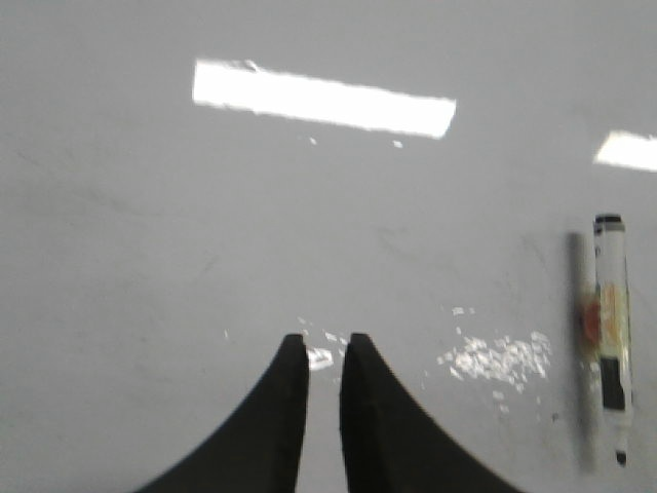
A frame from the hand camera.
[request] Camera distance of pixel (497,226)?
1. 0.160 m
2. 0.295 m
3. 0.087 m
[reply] 2
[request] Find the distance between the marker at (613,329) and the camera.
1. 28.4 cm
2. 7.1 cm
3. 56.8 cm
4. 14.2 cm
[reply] 1
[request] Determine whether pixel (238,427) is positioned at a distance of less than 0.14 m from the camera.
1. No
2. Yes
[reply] 2
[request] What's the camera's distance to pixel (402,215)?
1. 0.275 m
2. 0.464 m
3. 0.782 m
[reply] 1
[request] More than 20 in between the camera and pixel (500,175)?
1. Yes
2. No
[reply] 2
